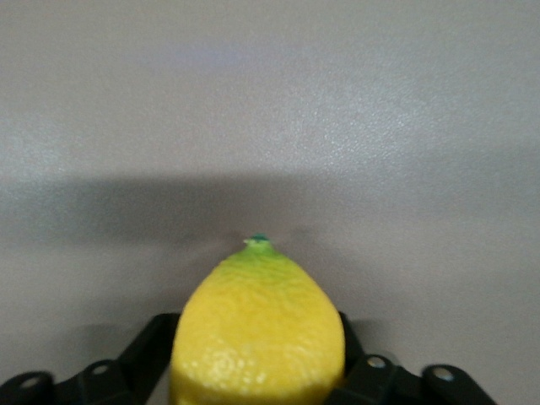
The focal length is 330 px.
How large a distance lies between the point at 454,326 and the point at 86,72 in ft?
0.648

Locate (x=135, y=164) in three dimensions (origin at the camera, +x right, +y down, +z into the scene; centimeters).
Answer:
(-5.9, -1.7, 14.0)

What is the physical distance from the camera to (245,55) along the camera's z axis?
135 mm

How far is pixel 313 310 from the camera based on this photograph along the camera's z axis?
0.107 meters

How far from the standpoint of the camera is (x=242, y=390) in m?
0.091

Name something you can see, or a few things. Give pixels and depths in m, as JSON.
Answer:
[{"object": "small oval yellow lemon", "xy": [256, 333], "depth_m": 0.097}]

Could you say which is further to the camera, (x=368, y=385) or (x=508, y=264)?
(x=508, y=264)

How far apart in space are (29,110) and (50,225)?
0.050 meters

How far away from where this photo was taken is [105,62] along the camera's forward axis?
13.5 cm

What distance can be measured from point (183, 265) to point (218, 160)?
0.049m

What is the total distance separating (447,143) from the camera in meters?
0.140

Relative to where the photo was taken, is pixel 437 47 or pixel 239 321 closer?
pixel 239 321

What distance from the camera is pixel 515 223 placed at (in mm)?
144

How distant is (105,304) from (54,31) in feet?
0.389

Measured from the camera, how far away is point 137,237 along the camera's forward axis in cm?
14.4

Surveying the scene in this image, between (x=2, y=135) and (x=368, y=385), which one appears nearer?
(x=368, y=385)

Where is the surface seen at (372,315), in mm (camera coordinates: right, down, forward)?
(46, 51, 148)

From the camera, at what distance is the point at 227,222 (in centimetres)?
14.3
